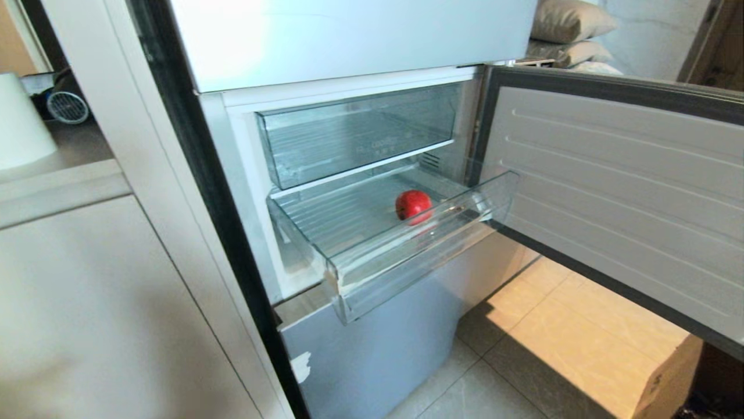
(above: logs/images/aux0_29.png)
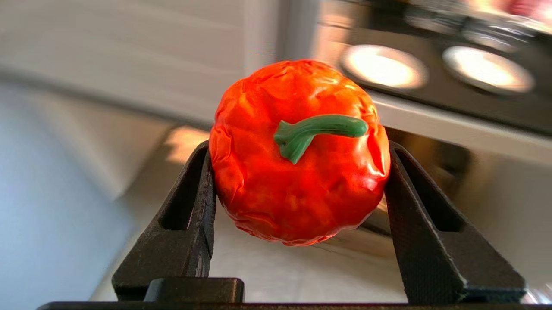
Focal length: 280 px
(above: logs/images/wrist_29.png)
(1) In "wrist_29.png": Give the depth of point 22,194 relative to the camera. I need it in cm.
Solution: 59.6
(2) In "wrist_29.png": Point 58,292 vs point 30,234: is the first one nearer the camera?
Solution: No
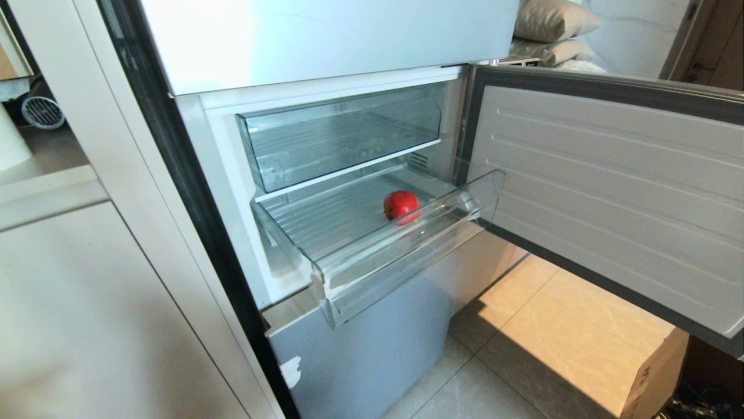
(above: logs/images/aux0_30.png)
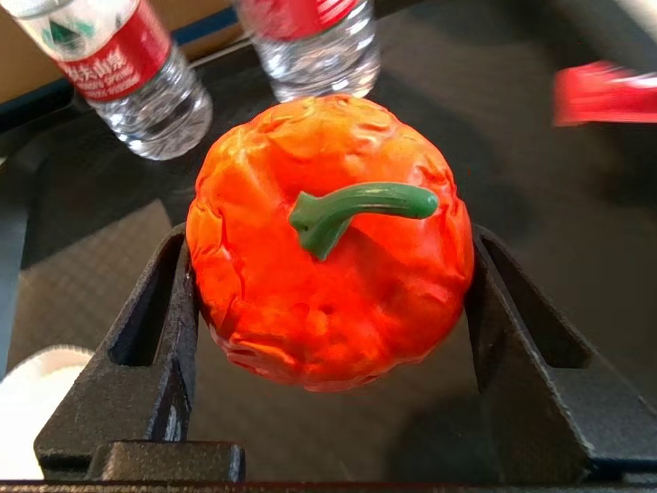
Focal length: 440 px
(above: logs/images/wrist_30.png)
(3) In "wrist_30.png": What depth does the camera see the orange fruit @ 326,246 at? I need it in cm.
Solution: 8.5
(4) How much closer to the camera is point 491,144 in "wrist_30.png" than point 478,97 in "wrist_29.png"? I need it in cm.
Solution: 17.8
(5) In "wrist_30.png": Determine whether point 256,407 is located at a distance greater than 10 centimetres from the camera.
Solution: Yes
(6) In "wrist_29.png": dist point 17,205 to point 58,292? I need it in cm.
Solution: 33.0
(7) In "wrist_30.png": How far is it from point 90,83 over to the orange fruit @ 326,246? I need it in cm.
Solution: 22.2
